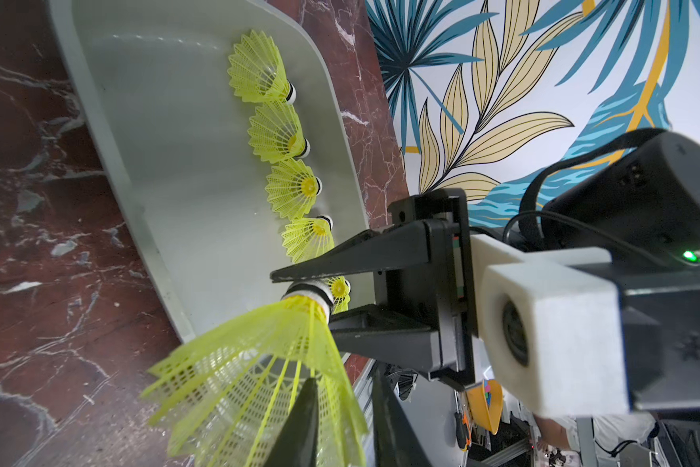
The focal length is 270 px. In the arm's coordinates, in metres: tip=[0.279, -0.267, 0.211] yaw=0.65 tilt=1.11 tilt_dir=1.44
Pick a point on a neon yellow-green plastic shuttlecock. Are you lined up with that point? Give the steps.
Neon yellow-green plastic shuttlecock: at (307, 235)
Spot straight below the gripper: (345, 387)
Offset right in the picture ≈ 0.160 m (measured in the arm's xy plane; from this camera angle, the point appears left of the landing spot)
Offset up in the picture ≈ 0.105 m
Picture right, in the arm's axes = (cos(yaw), sin(yaw)) = (cos(0.65), sin(0.65)) = (0.796, 0.605)
Picture up, in the arm's axes = (-sin(yaw), cos(yaw)) = (-0.605, 0.796)
Move = offset right * picture right + offset up * picture up = 0.160 * (0.796, 0.605) + 0.105 * (-0.605, 0.796) = (0.064, 0.180) m
Target = tip + move = (0.279, -0.267) + (0.064, 0.180) = (0.343, -0.087) m
Distance to move = sqrt(0.064^2 + 0.180^2) = 0.191 m
Lined up (within 0.02 m)? 0.191 >= 0.02, so no
